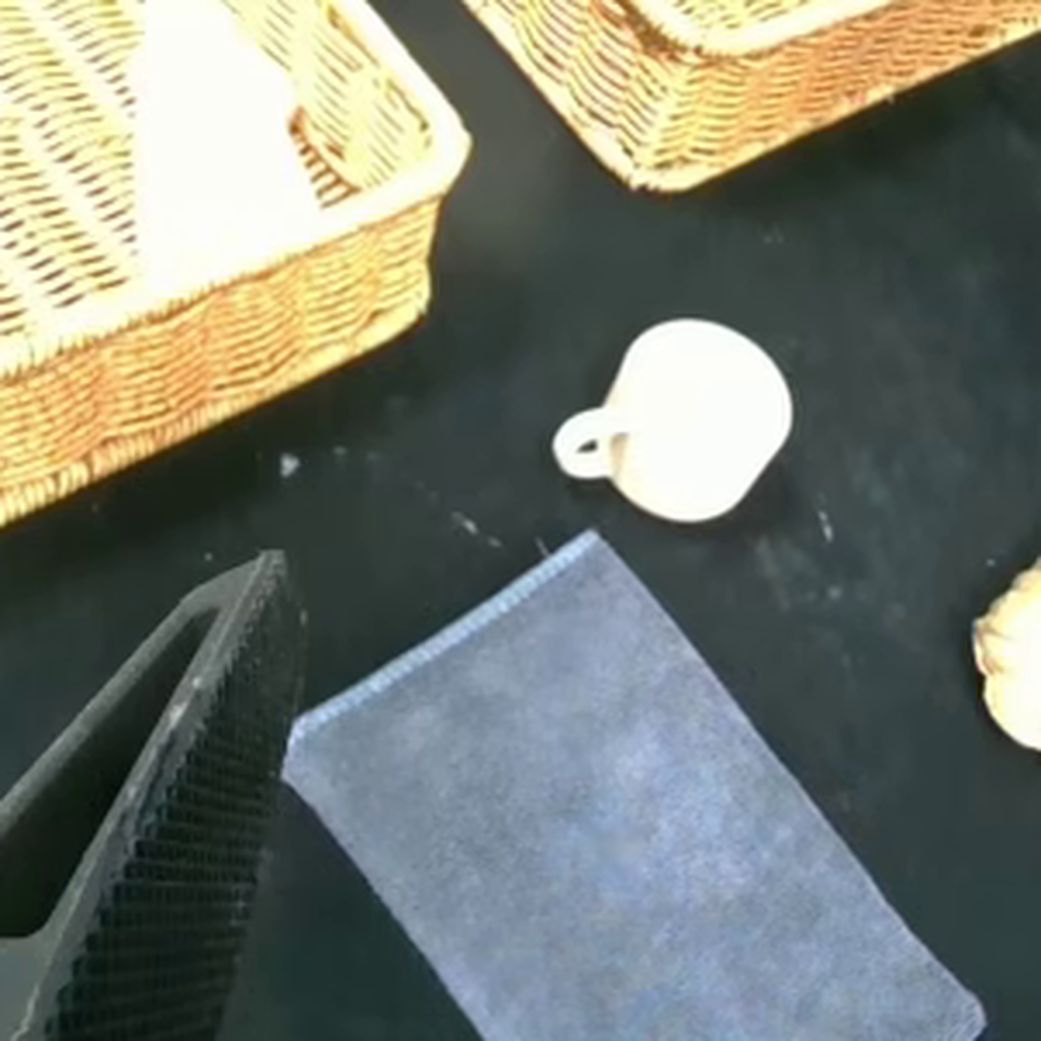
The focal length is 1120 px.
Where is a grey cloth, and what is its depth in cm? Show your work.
Position in the image: (724, 1018)
Edge pixels: (479, 1027), (799, 791)
Size in pixels = √((799 - 479)² + (1027 - 791)²) = 398 px
Real size ≈ 11.0 cm
Depth = focal length · real size / size in pixels = 1120 · 11.0 / 398 = 31.0 cm
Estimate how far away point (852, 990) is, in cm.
30.1
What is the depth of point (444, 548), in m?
0.334
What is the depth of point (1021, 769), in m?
0.359
